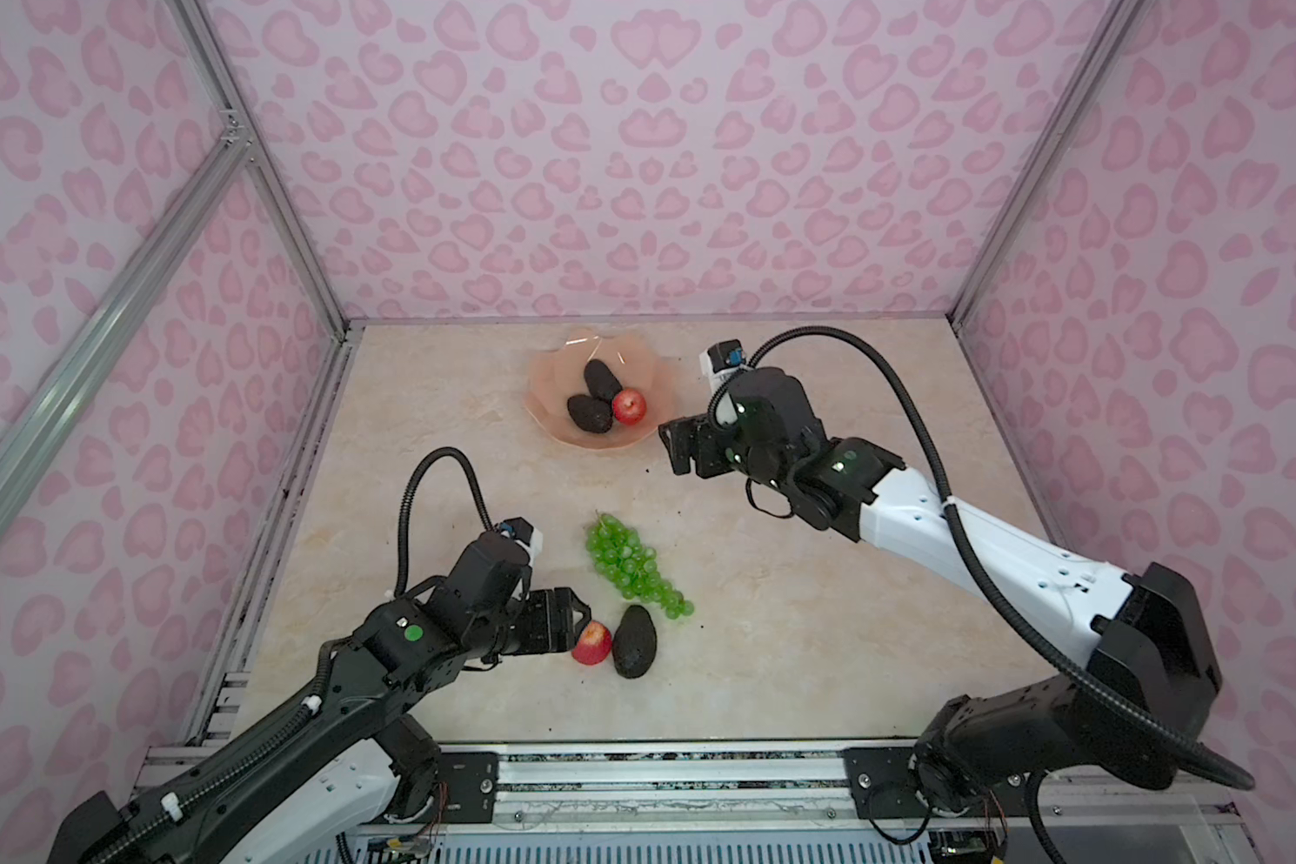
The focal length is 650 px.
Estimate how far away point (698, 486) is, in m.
1.007
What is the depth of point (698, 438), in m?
0.711
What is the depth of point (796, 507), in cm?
59.5
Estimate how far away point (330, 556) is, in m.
0.945
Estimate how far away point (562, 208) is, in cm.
108.3
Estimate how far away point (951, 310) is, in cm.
125.0
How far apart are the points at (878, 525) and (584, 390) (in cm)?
63.3
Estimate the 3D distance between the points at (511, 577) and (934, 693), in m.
0.575
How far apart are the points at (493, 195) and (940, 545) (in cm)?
83.8
